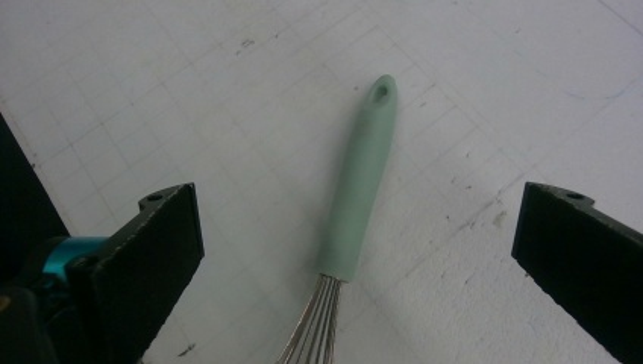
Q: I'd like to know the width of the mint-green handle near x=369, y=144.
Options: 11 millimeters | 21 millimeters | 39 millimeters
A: 21 millimeters
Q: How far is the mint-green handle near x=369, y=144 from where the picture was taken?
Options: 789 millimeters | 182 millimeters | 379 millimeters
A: 182 millimeters
